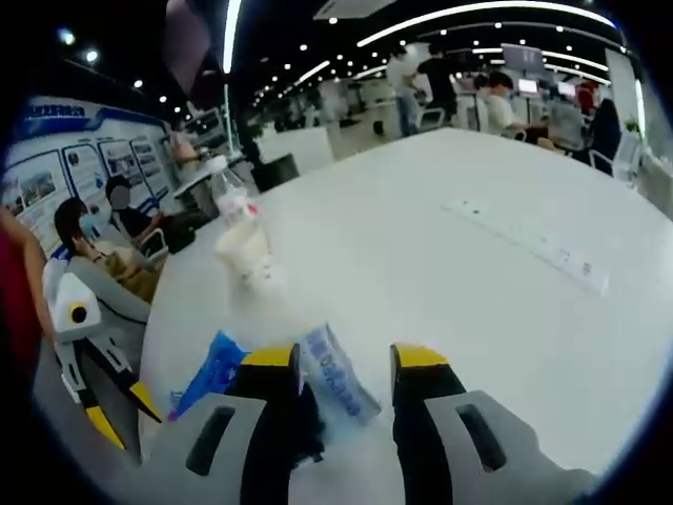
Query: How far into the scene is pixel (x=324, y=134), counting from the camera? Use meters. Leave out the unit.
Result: 1.889
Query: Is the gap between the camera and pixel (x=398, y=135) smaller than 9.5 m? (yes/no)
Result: yes
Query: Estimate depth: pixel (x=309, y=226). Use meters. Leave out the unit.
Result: 0.396
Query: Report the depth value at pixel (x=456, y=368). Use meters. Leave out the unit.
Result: 0.146
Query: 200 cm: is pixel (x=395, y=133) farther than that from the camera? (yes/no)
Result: yes
